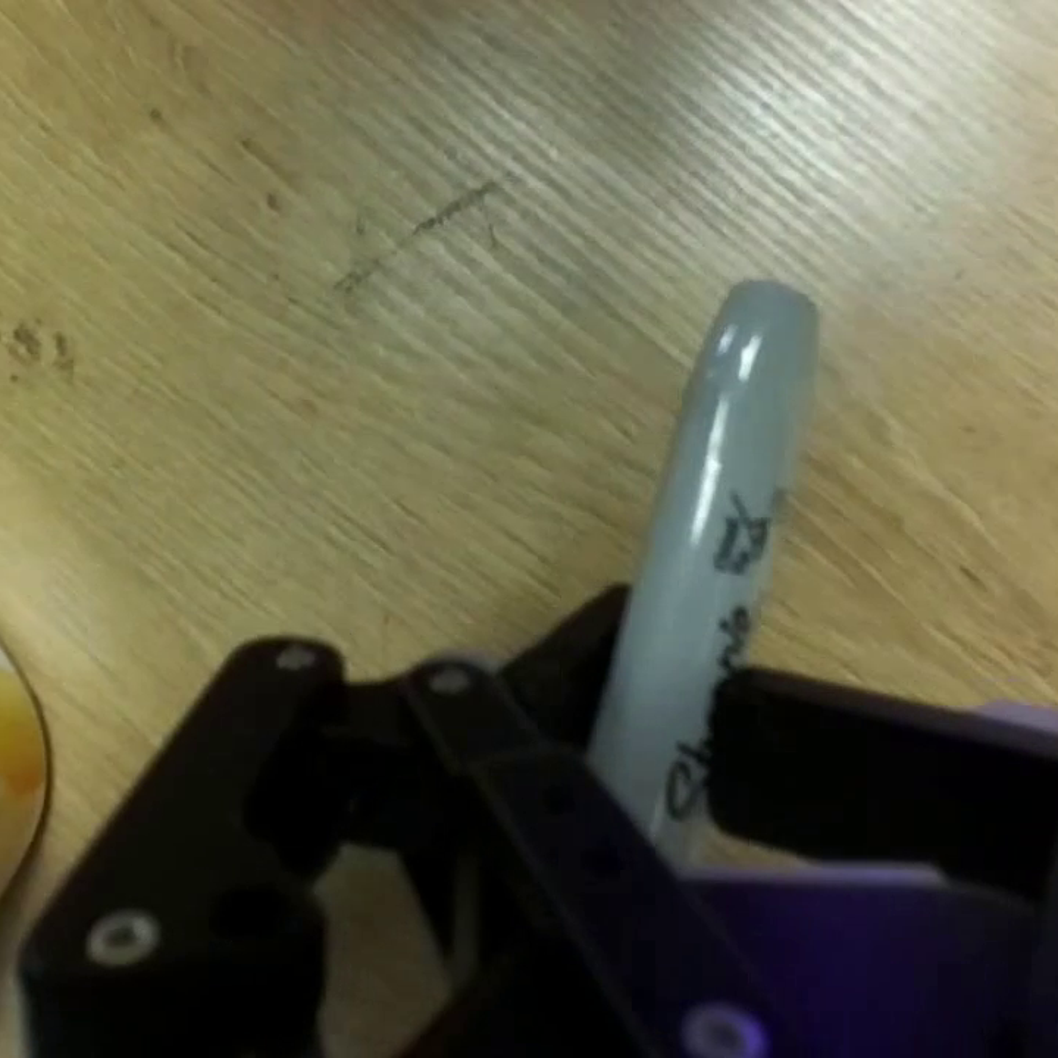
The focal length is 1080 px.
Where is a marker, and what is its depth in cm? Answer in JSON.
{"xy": [713, 545], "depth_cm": 13.8}
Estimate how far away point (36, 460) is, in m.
0.257
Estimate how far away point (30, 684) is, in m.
0.259
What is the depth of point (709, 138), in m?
0.243
